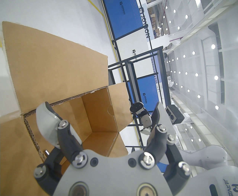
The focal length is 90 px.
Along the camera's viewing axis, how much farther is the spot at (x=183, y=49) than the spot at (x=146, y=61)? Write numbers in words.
One hundred ninety-seven centimetres.
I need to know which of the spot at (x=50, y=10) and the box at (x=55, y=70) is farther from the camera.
The spot at (x=50, y=10).
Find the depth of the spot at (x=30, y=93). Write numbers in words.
Twelve centimetres.
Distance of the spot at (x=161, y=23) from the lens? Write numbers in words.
Four hundred forty-seven centimetres.
